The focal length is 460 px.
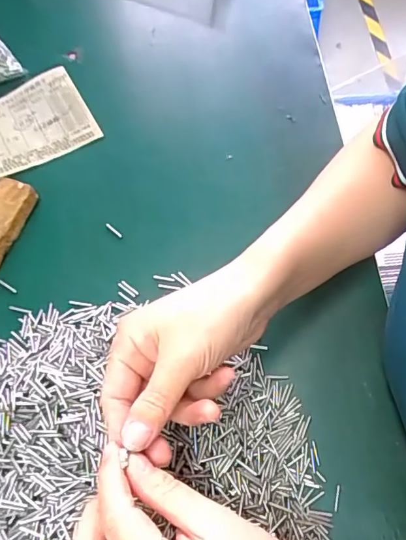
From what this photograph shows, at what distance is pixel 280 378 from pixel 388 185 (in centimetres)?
16.3

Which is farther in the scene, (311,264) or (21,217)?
(21,217)

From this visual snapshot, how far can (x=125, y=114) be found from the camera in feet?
1.515

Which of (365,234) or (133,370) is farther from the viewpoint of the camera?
(365,234)

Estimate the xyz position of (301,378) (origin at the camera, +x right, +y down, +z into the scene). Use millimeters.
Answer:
(75, 83, 332)

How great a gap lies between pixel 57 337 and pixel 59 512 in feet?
0.407

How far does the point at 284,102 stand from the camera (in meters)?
0.447

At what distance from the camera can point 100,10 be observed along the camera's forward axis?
1.729 feet

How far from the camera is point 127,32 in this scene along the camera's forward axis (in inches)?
20.13

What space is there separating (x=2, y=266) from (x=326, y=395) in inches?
11.00

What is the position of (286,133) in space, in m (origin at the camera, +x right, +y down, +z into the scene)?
(0.080, -0.124, 0.436)

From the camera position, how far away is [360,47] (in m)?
1.507

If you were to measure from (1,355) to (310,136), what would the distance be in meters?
0.319

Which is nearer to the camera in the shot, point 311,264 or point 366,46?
point 311,264

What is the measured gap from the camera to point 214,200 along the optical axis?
1.358 ft

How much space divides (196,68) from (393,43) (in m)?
1.389

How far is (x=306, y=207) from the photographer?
0.319 m

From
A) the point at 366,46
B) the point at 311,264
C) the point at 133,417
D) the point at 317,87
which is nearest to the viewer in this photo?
the point at 133,417

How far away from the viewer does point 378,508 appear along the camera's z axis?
28.2 cm

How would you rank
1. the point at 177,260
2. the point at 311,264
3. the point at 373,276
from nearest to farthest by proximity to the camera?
the point at 311,264 → the point at 373,276 → the point at 177,260

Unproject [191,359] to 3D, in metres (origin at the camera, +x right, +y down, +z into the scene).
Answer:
(-0.005, 0.050, 0.249)

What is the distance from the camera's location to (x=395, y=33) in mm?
1593

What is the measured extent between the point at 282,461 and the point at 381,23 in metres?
1.681
